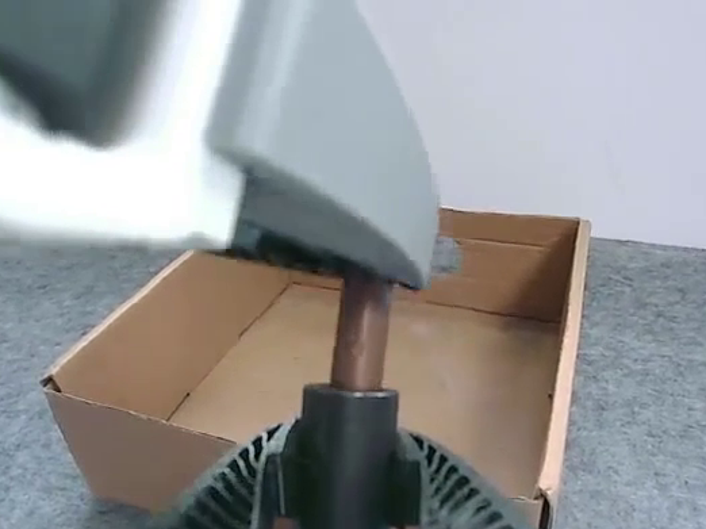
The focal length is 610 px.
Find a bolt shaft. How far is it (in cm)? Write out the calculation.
Pixel: (363, 332)
Edges: (355, 390), (368, 276)
Apparent size = √((368 − 355)² + (390 − 276)²) = 115 px
Actual size ≈ 2.2 cm
Depth = focal length × actual size ÷ apparent size = 610 × 2.2 ÷ 115 = 11.7 cm
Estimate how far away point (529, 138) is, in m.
0.421
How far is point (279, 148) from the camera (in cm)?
6.5
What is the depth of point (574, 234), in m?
0.325
